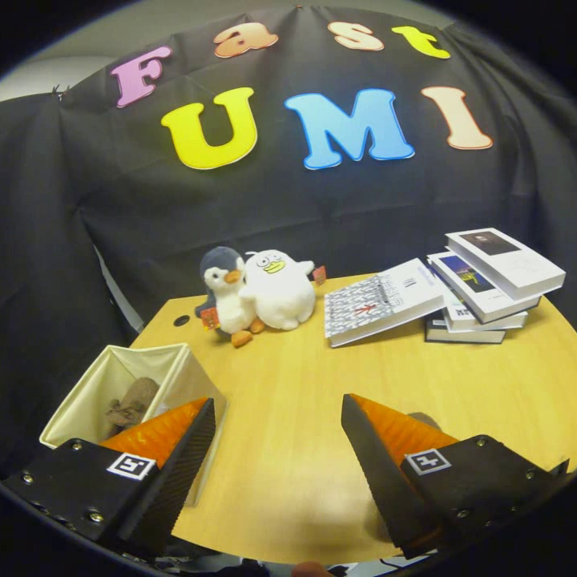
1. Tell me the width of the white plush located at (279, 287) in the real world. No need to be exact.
16 cm.
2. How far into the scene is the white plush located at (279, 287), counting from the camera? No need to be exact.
55 cm.
